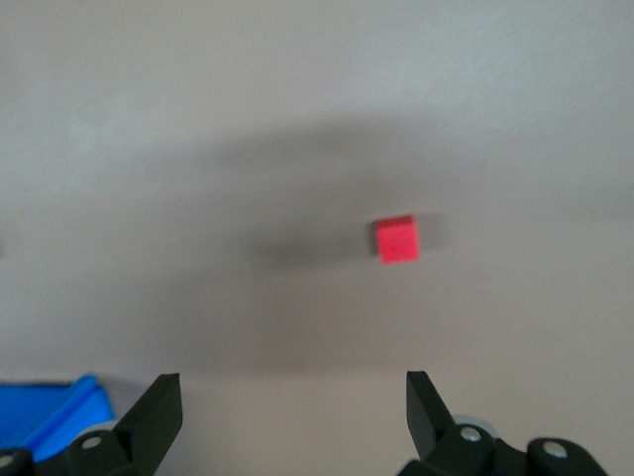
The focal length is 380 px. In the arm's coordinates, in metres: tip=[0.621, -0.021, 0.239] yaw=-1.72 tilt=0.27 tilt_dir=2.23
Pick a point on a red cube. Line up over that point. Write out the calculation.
Red cube: pixel (397, 233)
Spot straight below the gripper: (351, 225)
Gap right in the image ≈ 0.045 m
Gap up in the image ≈ 0.003 m
Image right, in the arm's axes = (cos(yaw), sin(yaw)) = (cos(-1.72), sin(-1.72)) = (-0.149, -0.989)
Image up, in the arm's axes = (-sin(yaw), cos(yaw)) = (0.989, -0.149)
Move = gap right × image right + gap up × image up = 0.045 × (-0.149, -0.989) + 0.003 × (0.989, -0.149) = (-0.004, -0.045) m
New position = tip + move = (0.621, -0.021) + (-0.004, -0.045) = (0.617, -0.066) m
Length of the move = √((-0.004)² + (-0.045)²) = 0.045 m
Already lined up (within 0.02 m)? 0.045 ≥ 0.02, so no
